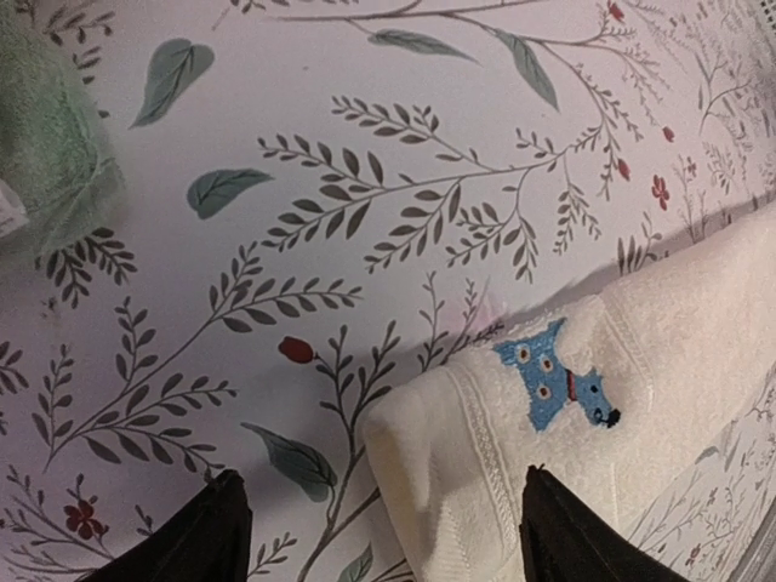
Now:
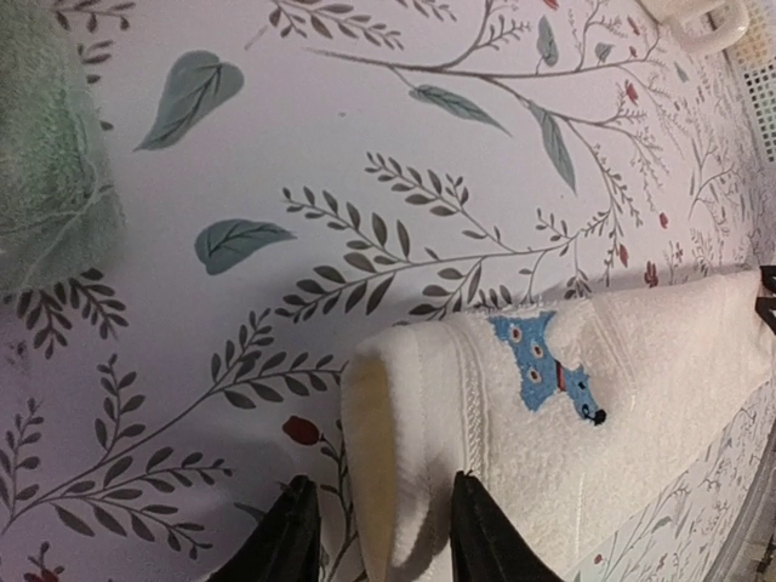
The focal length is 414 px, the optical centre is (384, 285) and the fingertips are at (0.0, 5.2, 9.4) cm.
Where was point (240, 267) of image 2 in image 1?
[227, 209]
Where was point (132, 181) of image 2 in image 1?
[129, 153]
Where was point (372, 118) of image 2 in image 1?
[334, 66]
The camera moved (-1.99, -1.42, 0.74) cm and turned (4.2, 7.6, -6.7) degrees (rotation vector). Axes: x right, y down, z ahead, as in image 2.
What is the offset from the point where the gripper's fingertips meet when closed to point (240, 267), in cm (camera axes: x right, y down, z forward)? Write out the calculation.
Same point in image 1: (227, 209)
Lens distortion: small
With the camera's turn undone = (227, 209) rotated by (-4.2, -7.6, 6.7) degrees = (172, 215)
Shift in x = 172 - 240 = -68 px
Pixels from centre = 172 - 384 = -212 px
Depth = (focal length × move right - pixels from centre × move ahead) / shift = (414 × (-1.99) - (-212) × 0.74) / (-68) = (-823.86 - (-156.88)) / (-68) = -666.98 / (-68) = 9.8 cm
Right of the camera = (x - centre x) × depth / focal length = (240 - 384) × 9.8 / 414 = -3.4 cm
Down from the camera = (y - centre y) × depth / focal length = (267 - 285) × 9.8 / 414 = -0.4 cm
Offset = (right, down, depth) - fingertips = (-3.4, -0.4, 9.8) - (0.0, 5.2, 9.4) = (-3.4, -5.6, 0.4) cm
Between the fingers? no
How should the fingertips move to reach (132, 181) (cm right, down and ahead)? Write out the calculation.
Same point in image 1: (129, 153)
Lens distortion: too large to triangulate
Depth by eye ≈ 8.0 cm
Right of the camera ≈ -5.7 cm
Down from the camera ≈ -2.4 cm
Offset = (right, down, depth) - fingertips = (-5.7, -2.4, 8.0) - (0.0, 5.2, 9.4) = (-5.7, -7.6, -1.4) cm
Between the fingers? no
